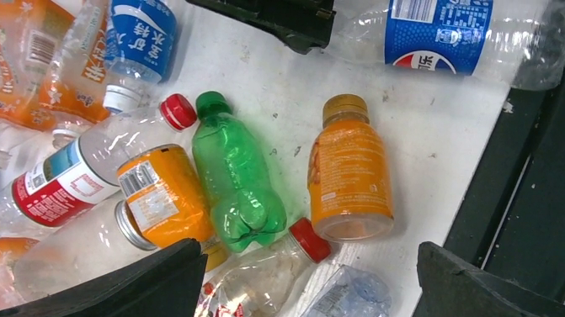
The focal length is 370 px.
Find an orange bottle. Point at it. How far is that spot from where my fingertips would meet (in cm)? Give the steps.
Where the fingertips would meet: pixel (307, 247), depth: about 14.9 cm
Orange bottle: pixel (349, 168), depth: about 26.7 cm
Ahead = object depth - fingertip depth = 26.7 - 14.9 = 11.8 cm
Right of the fingertips: about 2.7 cm
Down from the fingertips: about -4.5 cm
Distance = sqrt(ahead^2 + right^2 + down^2) = sqrt(11.8^2 + 2.7^2 + (-4.5)^2) = 12.9 cm
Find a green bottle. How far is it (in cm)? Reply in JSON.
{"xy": [237, 176], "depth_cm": 29.9}
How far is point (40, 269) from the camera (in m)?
0.355
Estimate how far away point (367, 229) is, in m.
0.279
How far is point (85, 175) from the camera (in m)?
0.338
